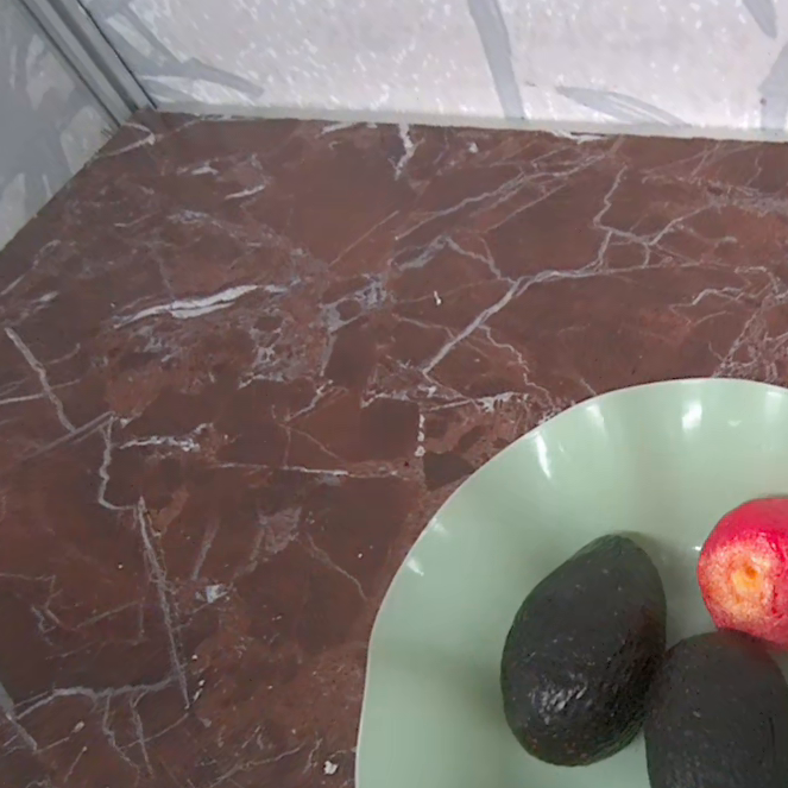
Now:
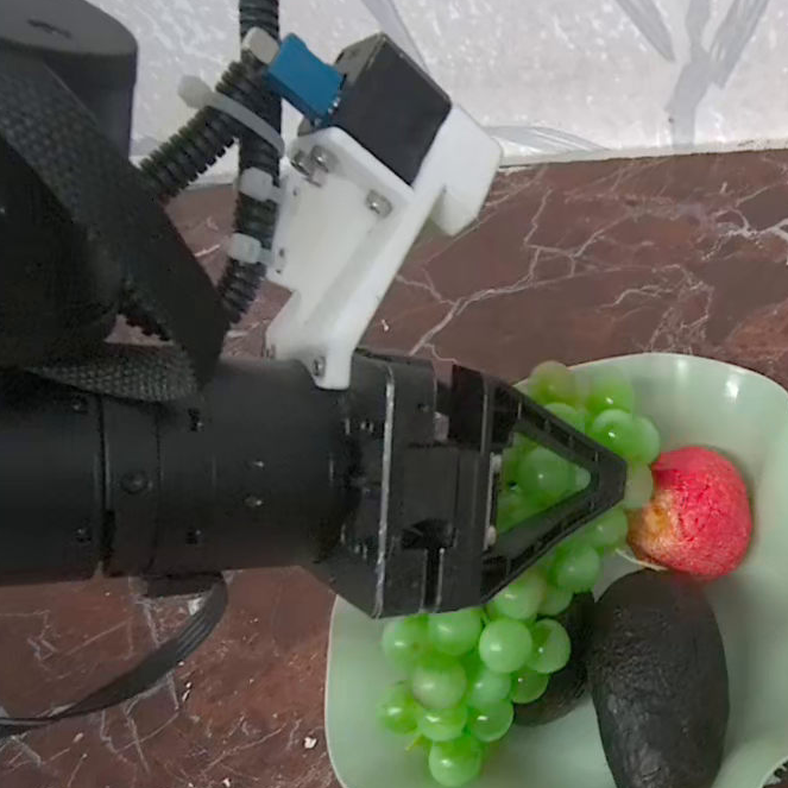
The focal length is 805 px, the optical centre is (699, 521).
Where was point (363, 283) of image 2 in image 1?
moved
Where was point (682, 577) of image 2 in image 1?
[762, 646]
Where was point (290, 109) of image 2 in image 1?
moved
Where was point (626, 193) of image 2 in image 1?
[710, 179]
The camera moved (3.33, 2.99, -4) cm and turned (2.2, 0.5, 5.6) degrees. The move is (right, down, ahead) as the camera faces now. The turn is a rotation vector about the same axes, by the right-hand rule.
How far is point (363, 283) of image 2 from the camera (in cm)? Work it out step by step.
Match in image 1: it moved, so can't triangulate
Depth by eye ≈ 22.9 cm
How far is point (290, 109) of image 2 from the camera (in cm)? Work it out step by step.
Match in image 1: it moved, so can't triangulate
Depth by eye ≈ 21.5 cm
